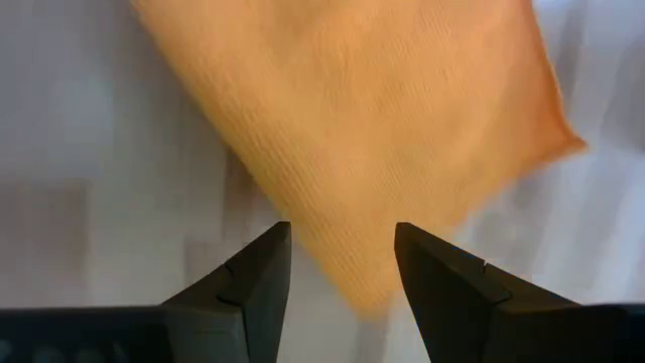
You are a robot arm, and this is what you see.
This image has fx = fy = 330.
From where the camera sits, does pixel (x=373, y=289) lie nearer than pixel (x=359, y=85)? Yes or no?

No.

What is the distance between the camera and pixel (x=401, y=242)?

Approximately 0.102 m.

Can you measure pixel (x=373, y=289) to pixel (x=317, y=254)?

Approximately 0.037 m.

